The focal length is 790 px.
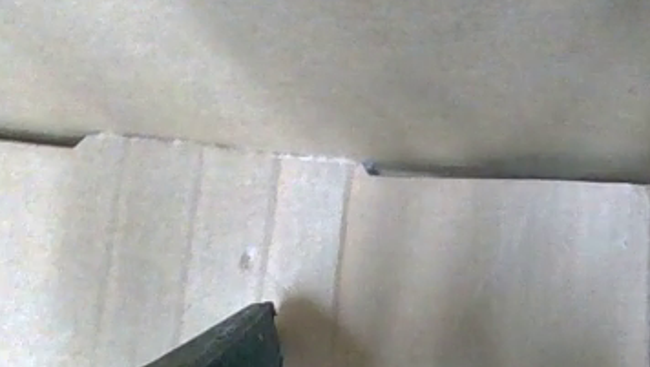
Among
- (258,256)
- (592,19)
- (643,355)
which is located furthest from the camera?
(258,256)

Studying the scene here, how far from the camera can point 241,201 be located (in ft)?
0.506

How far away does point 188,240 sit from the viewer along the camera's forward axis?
0.510 feet

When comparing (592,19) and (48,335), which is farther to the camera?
(48,335)

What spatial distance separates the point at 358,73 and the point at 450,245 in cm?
4.1

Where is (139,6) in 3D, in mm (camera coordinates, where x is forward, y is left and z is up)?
(115, 24, 24)

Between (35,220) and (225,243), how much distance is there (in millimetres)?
36

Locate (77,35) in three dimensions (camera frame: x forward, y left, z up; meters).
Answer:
(0.126, 0.035, 0.021)

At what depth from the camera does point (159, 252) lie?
156mm

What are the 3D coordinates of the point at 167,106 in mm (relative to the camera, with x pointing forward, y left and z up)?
(144, 26, 13)

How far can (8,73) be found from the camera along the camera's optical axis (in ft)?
0.467

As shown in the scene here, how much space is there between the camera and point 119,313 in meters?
0.157

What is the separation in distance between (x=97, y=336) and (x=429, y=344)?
0.062m

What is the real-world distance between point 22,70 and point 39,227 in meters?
0.035

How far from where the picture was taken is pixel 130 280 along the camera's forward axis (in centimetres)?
15.7

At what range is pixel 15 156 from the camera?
0.538ft

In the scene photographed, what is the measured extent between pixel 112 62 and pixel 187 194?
0.033 metres

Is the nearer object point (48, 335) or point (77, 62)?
point (77, 62)

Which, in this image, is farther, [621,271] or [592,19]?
[621,271]

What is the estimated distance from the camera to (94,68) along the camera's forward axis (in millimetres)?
135

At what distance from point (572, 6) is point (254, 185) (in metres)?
0.076

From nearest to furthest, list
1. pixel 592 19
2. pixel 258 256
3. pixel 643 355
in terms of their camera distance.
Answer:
pixel 592 19 → pixel 643 355 → pixel 258 256

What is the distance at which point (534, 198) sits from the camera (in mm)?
140
